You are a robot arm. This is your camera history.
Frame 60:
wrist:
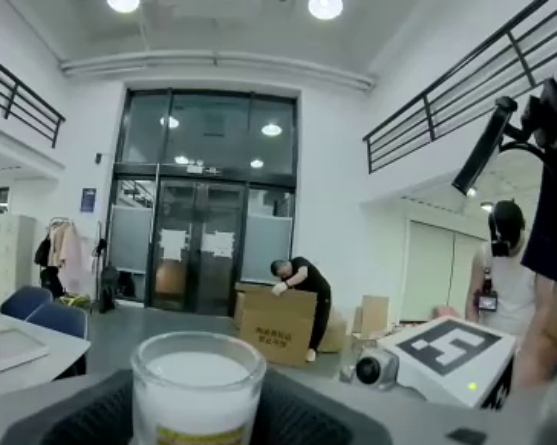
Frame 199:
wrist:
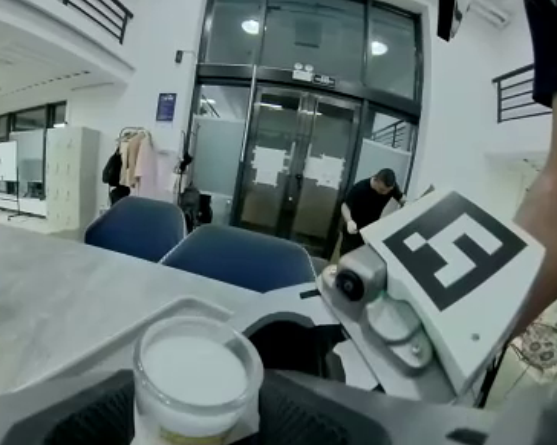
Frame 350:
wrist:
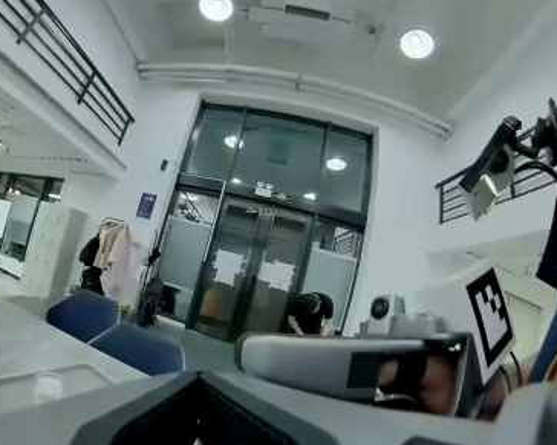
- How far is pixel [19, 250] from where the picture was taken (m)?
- The estimated depth of pixel [19, 250] from the camera is 2.98 metres.
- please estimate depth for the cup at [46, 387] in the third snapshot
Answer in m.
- From where the picture was taken, the cup at [46, 387] in the third snapshot is about 0.18 metres away.
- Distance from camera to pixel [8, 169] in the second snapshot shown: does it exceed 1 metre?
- yes
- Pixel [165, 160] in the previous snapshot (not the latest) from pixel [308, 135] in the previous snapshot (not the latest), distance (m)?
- Pixel [165, 160] in the previous snapshot (not the latest) and pixel [308, 135] in the previous snapshot (not the latest) are 2.16 metres apart.
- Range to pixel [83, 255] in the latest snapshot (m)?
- The range from the camera to pixel [83, 255] in the latest snapshot is 2.63 metres.
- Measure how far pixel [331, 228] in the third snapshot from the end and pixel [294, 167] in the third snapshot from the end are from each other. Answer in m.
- The distance from pixel [331, 228] in the third snapshot from the end to pixel [294, 167] in the third snapshot from the end is 1.38 metres.
